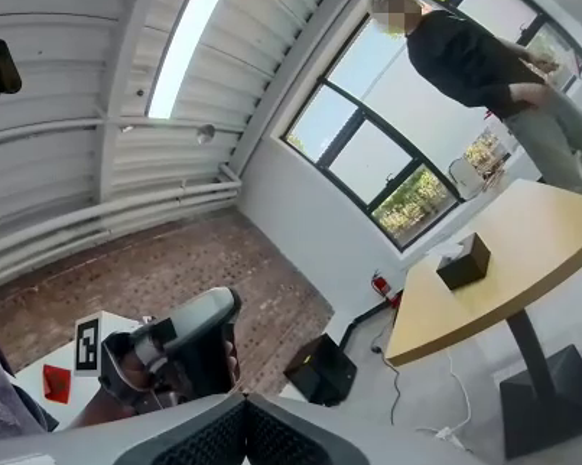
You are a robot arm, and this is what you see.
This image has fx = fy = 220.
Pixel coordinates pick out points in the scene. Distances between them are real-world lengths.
distance point column 341, row 299 to point column 331, row 226 - 1.01 m
camera depth of point column 122, row 389 - 0.12 m
depth reading for point column 341, row 299 - 2.94 m
point column 175, row 178 vs point column 135, row 379 depth delta - 2.28 m
